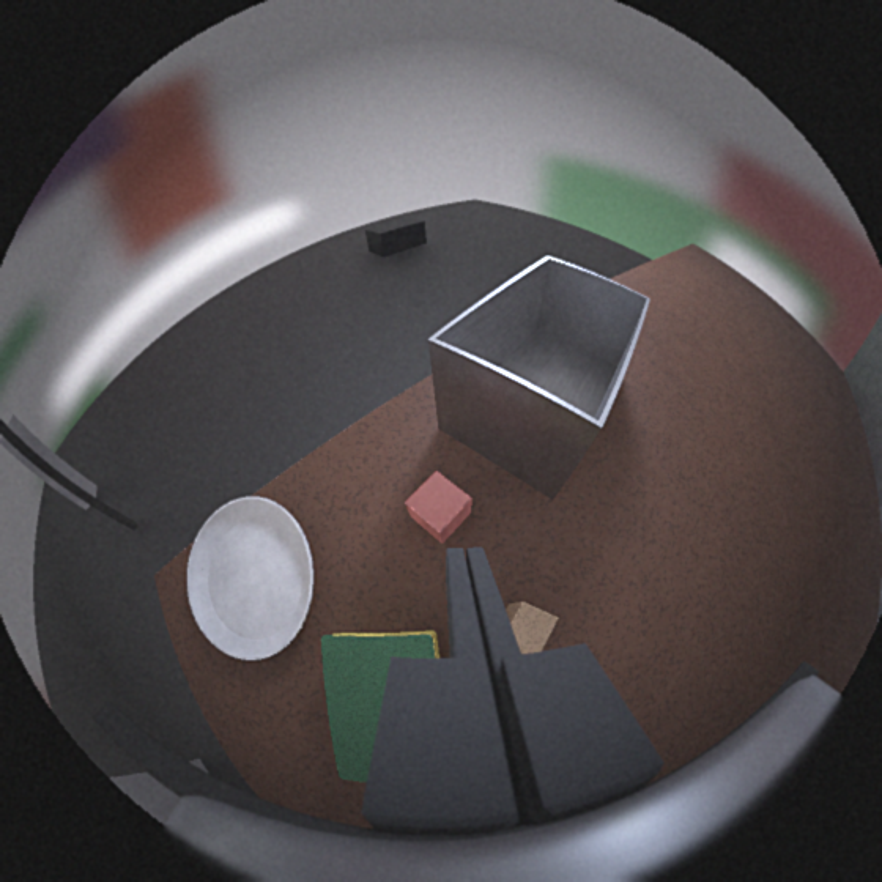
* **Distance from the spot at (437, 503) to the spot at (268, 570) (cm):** 16
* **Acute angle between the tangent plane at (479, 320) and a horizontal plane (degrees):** 90
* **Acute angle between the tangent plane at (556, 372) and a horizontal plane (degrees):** 0
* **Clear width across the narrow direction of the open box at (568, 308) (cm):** 12
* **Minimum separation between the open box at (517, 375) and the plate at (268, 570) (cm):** 15
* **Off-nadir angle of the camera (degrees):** 33
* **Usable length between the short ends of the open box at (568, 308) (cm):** 20
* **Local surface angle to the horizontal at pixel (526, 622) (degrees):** 0
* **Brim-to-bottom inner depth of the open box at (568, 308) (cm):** 10
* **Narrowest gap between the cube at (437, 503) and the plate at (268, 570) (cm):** 8
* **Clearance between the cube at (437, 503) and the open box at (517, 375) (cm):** 5
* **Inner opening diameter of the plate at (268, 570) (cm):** 14
